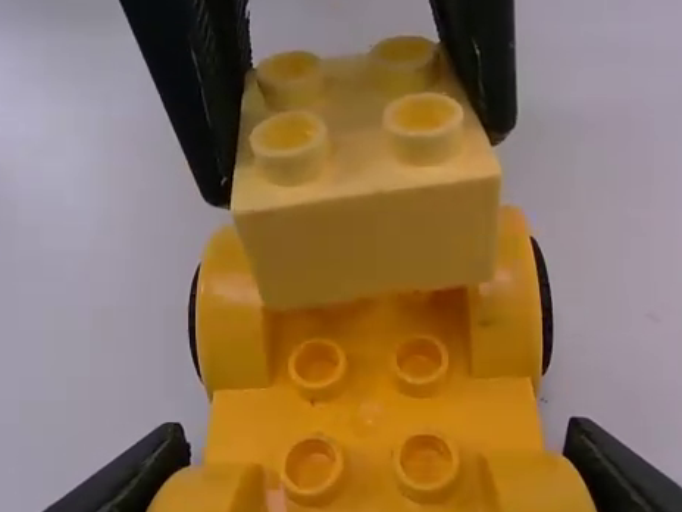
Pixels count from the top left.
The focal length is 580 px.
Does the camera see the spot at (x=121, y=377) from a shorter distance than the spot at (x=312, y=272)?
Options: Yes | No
No
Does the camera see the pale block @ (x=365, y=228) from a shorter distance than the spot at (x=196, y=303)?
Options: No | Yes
Yes
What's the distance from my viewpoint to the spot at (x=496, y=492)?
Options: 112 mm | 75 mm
75 mm
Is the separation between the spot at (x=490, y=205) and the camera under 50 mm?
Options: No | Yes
No
